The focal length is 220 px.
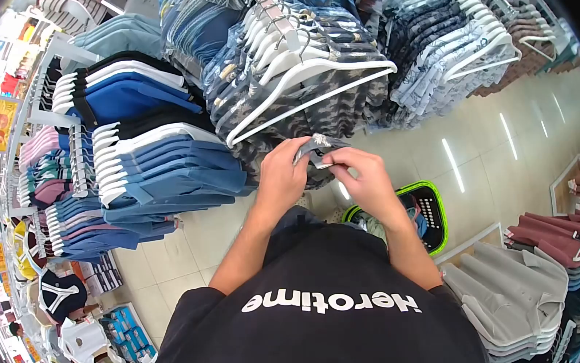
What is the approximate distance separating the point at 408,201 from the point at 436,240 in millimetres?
282

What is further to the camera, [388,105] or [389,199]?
[388,105]

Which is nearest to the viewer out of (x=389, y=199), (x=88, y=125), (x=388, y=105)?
(x=389, y=199)

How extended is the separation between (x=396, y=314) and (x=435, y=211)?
1.00m

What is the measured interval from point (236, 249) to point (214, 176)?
298 millimetres

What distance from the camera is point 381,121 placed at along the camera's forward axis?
4.294 ft

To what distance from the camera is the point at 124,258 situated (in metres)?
1.87

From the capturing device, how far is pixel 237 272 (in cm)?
34.6

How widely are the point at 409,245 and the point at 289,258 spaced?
0.666ft

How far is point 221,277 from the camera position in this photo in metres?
0.36

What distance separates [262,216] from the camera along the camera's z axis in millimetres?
340

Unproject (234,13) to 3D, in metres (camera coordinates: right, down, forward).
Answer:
(-0.107, -0.357, 0.359)

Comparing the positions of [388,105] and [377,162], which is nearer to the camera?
[377,162]

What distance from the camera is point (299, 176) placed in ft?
1.11

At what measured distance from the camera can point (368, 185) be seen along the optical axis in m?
0.31

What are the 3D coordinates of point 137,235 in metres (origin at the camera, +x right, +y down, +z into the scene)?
(-0.675, 0.222, 0.800)

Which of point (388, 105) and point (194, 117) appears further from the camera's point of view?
point (388, 105)

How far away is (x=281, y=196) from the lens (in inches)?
13.29

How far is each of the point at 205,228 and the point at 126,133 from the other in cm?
127.5

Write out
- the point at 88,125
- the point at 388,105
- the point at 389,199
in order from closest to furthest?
the point at 389,199 → the point at 88,125 → the point at 388,105

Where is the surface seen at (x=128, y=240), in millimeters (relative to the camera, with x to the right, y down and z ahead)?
(-719, 243, 774)

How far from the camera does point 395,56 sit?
0.54m

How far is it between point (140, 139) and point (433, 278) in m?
0.74
